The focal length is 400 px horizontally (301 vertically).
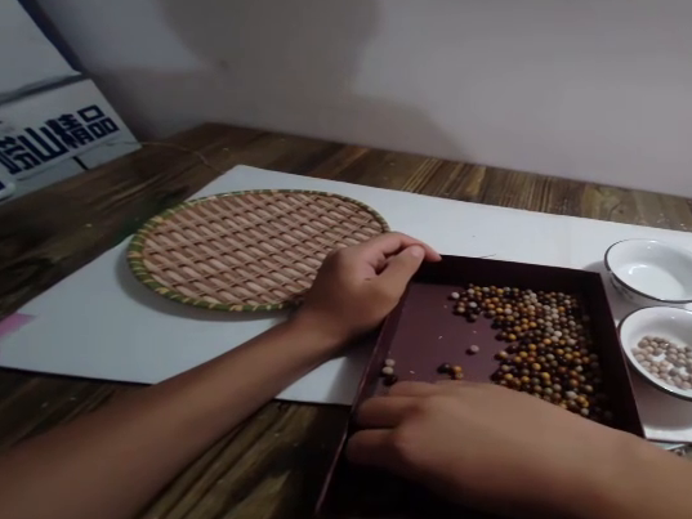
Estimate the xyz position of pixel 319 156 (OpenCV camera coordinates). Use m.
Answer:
(-0.034, -0.200, 0.656)

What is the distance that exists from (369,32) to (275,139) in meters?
0.248

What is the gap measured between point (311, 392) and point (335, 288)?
101 mm

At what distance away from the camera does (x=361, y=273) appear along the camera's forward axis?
0.308 meters

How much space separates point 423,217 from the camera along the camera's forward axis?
1.652 feet

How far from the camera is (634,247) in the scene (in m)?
0.346

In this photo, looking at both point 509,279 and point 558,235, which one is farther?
point 558,235

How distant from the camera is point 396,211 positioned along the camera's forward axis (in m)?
0.516

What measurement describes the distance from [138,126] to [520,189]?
61.2 cm

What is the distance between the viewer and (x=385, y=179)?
59.4 centimetres

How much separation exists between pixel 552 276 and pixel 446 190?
0.254 metres

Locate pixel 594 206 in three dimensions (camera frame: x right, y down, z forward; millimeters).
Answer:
(338, -105, 503)

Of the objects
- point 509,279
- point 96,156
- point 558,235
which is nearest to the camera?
point 509,279

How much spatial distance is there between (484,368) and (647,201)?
45.6cm

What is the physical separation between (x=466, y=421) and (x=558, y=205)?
0.450 m

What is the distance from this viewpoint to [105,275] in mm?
448

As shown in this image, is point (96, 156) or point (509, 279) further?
point (96, 156)

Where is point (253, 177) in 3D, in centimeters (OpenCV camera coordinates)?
(-10.5, -13.5, 58.8)

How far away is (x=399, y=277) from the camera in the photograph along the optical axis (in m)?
0.310

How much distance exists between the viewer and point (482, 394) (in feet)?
0.673

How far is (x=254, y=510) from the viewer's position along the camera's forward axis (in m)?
0.267

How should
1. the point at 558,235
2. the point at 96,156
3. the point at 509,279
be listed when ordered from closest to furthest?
the point at 509,279
the point at 558,235
the point at 96,156
